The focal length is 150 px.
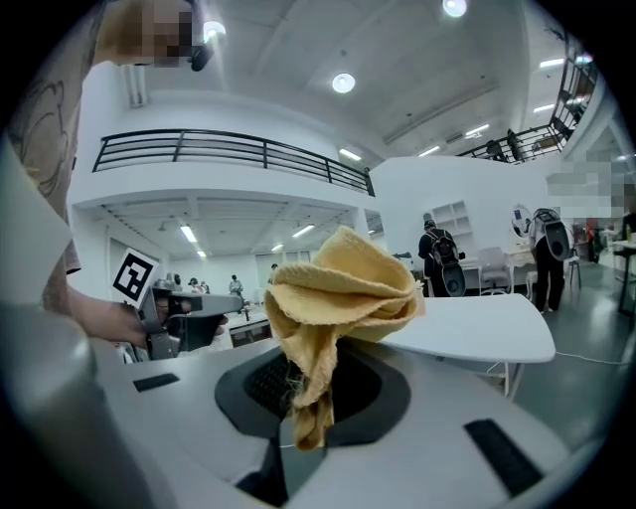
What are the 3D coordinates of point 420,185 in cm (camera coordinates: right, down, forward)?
(234.2, -164.8, 284.7)

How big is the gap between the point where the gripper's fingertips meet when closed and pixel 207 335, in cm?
21.0

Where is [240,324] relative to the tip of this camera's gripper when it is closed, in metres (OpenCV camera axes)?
(-1.039, 0.857, 1.706)

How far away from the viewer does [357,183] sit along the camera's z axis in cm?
387.5

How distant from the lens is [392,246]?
3.694m

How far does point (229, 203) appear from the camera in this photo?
8.610 ft

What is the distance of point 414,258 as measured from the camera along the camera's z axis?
3.170m

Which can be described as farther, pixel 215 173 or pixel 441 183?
pixel 441 183

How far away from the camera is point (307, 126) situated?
331.7 centimetres

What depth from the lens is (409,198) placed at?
311.8 centimetres

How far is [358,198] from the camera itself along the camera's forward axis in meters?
3.430

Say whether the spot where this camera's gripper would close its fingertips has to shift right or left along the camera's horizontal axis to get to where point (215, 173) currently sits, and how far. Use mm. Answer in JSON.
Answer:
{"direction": "left", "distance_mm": 1479}

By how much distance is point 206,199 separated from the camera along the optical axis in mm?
2274

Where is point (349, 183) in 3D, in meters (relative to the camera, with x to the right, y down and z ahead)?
(0.807, -1.923, 3.623)

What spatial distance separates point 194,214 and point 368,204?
397.6 centimetres

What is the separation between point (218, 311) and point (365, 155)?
743.7 centimetres

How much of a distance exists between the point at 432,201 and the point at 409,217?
2.106 ft

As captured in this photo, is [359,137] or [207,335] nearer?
[207,335]

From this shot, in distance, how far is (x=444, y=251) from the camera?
1749 millimetres

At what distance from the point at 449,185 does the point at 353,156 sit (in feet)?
14.905

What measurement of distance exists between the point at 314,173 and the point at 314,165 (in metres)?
0.291

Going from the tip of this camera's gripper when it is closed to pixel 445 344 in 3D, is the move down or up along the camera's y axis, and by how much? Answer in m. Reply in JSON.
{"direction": "down", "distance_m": 0.228}

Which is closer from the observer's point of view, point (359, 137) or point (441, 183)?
point (441, 183)

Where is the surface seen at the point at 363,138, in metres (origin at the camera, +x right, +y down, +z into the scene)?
(1.583, -4.181, 4.360)

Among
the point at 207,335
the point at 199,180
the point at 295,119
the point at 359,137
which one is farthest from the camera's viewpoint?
the point at 359,137

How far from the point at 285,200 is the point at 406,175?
2959mm

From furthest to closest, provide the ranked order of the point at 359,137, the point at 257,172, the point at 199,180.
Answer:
the point at 359,137 > the point at 257,172 > the point at 199,180
